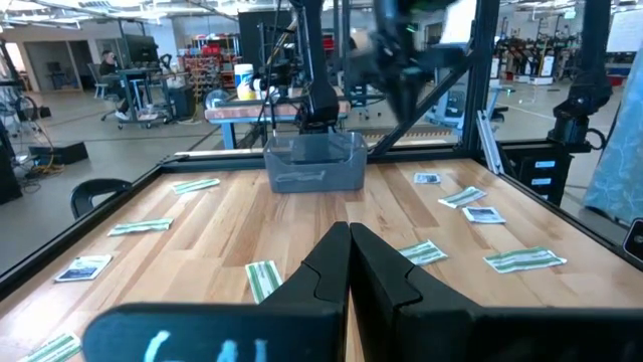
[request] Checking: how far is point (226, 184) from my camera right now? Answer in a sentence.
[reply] The distance between the lens and point (226, 184) is 27.2 in.
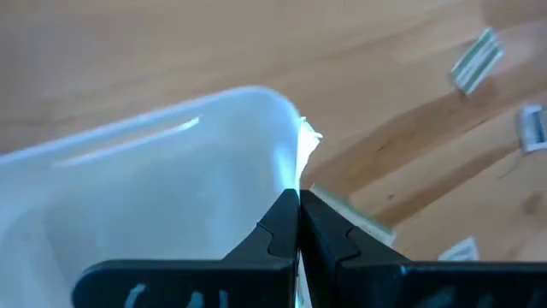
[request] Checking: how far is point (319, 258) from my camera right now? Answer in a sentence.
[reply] The distance between the lens and point (319, 258) is 2.9 in.
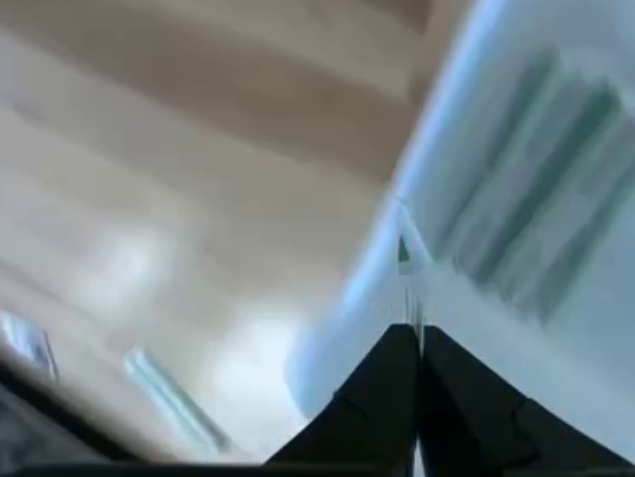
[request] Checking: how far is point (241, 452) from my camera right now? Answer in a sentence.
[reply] The distance between the lens and point (241, 452) is 14.6 in.
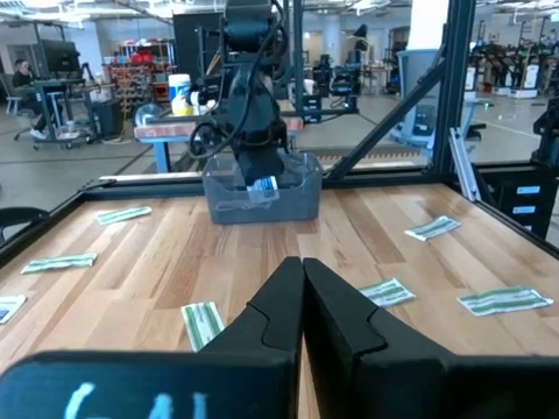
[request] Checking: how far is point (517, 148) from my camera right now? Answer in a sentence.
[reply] The distance between the lens and point (517, 148) is 119.2 in.
